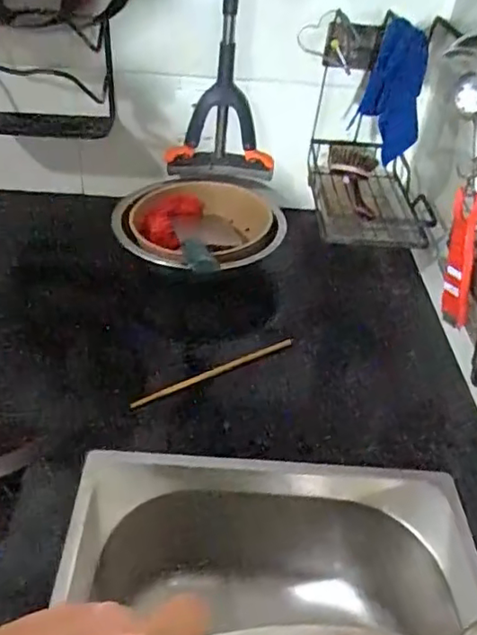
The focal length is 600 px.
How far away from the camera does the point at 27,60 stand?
87.0cm

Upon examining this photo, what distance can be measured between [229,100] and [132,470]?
0.59 meters

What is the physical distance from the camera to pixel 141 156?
100.6cm

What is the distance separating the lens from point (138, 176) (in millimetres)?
1031

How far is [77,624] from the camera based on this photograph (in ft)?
0.75

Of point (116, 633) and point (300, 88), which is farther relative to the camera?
point (300, 88)

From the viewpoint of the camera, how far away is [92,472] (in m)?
0.62

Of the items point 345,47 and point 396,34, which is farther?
point 345,47

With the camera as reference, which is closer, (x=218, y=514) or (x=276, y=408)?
(x=218, y=514)

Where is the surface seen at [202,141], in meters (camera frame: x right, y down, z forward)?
(-0.060, -0.295, 0.978)

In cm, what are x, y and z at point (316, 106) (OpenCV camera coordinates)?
(13.0, -35.1, 97.6)

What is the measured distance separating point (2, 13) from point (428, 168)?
678 millimetres

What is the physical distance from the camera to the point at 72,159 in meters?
1.00

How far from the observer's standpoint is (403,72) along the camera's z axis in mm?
780

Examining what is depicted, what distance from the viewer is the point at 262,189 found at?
1008 mm

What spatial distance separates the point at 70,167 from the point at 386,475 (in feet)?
2.36

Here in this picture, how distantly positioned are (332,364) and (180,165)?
426 mm

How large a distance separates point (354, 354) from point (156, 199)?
0.40 m

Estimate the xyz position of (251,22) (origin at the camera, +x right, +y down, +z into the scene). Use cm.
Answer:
(2.0, -42.9, 84.2)

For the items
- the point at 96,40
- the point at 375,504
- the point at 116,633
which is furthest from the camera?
the point at 96,40

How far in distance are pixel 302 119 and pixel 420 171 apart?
0.711 ft

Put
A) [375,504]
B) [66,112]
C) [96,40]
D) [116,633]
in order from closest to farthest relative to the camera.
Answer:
[116,633] < [375,504] < [96,40] < [66,112]

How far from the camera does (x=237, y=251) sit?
2.766 feet
